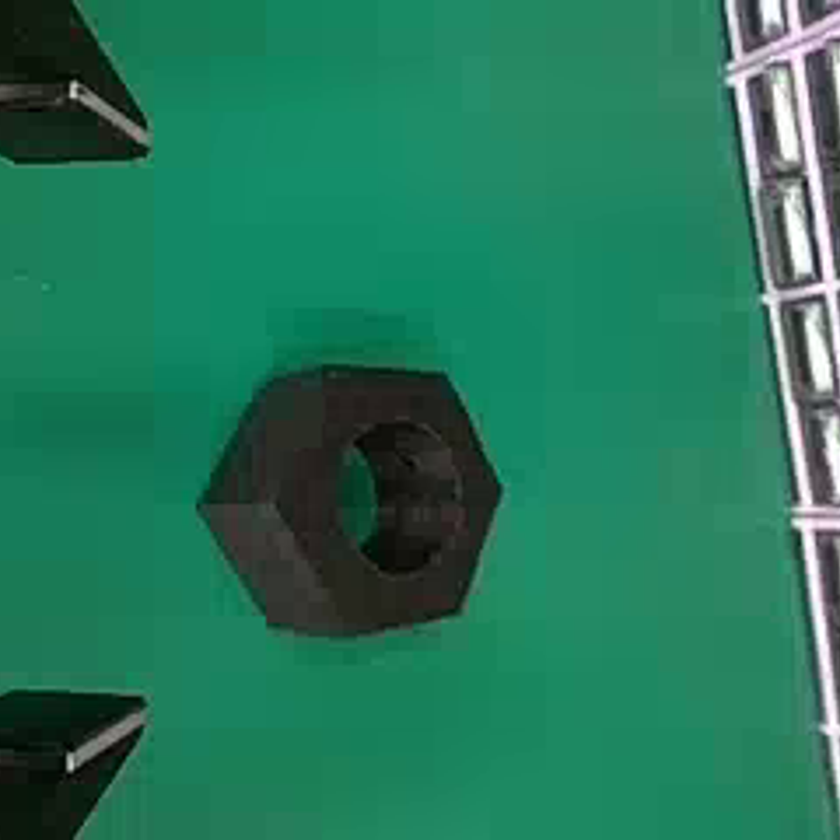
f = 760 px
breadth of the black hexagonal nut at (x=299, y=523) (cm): 10.2
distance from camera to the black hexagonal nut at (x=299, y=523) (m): 0.222
